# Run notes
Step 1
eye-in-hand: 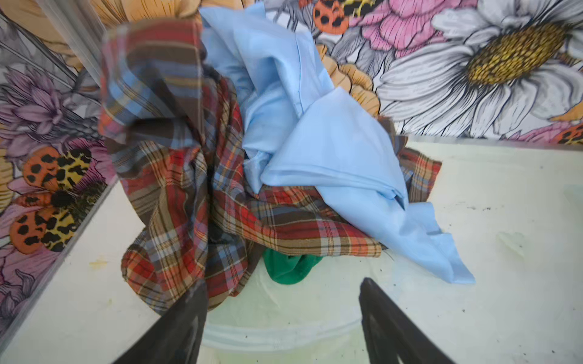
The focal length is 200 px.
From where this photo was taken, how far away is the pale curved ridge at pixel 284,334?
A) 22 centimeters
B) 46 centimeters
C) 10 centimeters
A
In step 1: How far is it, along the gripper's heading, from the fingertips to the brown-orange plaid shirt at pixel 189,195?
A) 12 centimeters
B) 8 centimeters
A
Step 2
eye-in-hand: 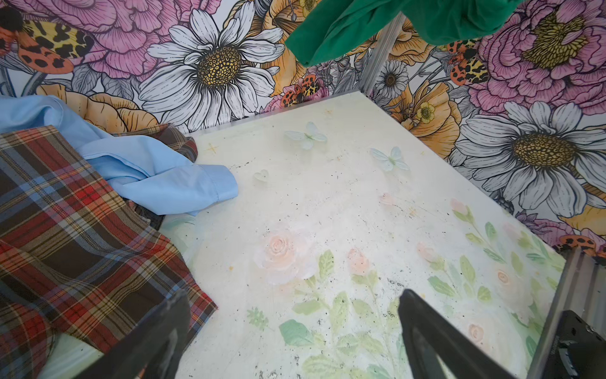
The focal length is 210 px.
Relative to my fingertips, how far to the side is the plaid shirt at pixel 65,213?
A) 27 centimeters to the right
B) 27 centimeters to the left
B
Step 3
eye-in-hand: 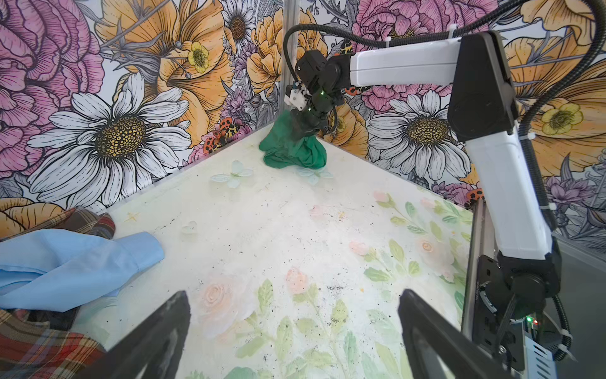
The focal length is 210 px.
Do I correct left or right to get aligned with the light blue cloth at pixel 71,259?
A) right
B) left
B
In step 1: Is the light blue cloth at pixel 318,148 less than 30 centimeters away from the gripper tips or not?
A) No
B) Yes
B
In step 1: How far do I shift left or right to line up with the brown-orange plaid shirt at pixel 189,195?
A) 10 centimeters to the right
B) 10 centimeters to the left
B
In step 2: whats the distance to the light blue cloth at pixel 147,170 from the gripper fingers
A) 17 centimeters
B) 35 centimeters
B
